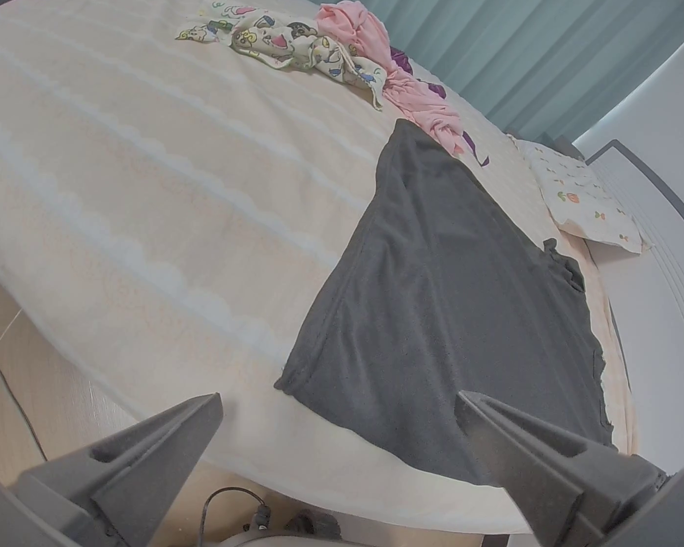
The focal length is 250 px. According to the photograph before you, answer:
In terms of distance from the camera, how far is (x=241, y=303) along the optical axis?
139 millimetres

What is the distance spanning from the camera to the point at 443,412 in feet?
0.534

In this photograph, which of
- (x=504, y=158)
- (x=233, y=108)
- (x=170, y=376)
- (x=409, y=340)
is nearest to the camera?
(x=170, y=376)

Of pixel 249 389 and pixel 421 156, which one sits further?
pixel 421 156

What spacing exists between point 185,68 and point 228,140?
14.8 centimetres

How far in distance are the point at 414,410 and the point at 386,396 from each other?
25 millimetres

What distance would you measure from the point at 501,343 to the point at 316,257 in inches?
8.08

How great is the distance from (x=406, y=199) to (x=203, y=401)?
0.803 ft

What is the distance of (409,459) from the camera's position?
0.461ft

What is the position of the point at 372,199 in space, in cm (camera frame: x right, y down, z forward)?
(3.0, -7.2, 24.3)

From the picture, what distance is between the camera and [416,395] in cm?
15.9

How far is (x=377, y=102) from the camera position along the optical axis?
0.357 metres

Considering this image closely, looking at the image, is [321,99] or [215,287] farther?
[321,99]

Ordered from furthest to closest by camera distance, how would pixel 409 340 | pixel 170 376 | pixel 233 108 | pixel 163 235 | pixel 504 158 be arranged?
pixel 504 158 → pixel 233 108 → pixel 409 340 → pixel 163 235 → pixel 170 376

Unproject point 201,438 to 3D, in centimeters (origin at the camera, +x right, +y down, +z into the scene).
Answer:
(-5.1, 6.0, 7.5)

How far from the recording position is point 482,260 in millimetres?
280

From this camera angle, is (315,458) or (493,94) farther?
(493,94)

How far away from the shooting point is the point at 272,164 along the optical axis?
0.204m

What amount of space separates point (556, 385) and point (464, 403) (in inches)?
12.22

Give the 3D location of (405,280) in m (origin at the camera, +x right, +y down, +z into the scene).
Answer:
(0.050, 0.006, 0.199)

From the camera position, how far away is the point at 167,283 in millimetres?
123

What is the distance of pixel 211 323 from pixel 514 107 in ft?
6.063

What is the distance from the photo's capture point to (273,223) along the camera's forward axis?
177 millimetres
